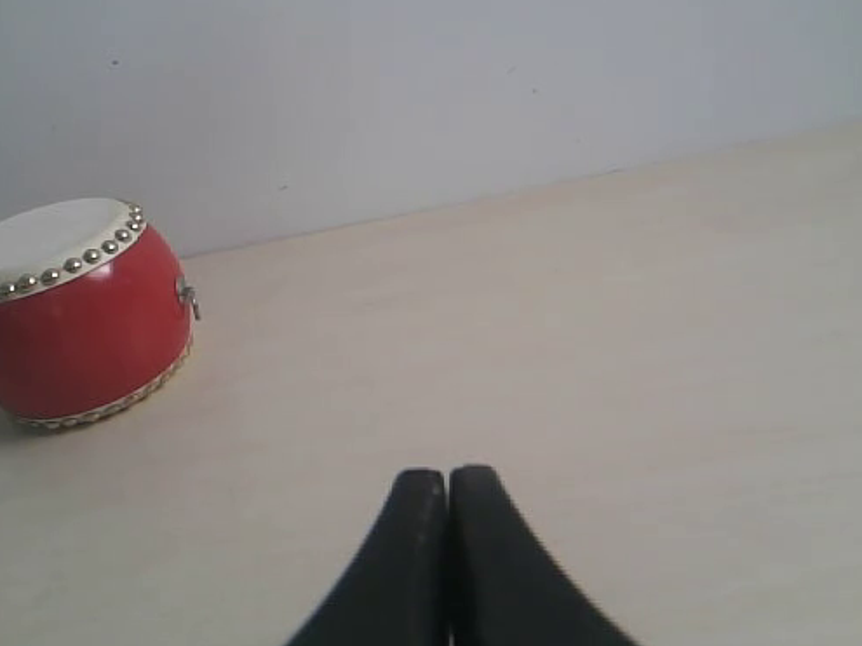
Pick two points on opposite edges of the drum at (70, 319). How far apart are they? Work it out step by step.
Physical span ≈ 14.1 cm
Opposite edges: (18, 215), (116, 411)
Span in pixels = √((116 - 18)² + (411 - 215)²) = 219 px
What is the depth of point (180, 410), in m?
0.516
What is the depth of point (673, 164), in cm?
68.3
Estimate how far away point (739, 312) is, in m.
0.491
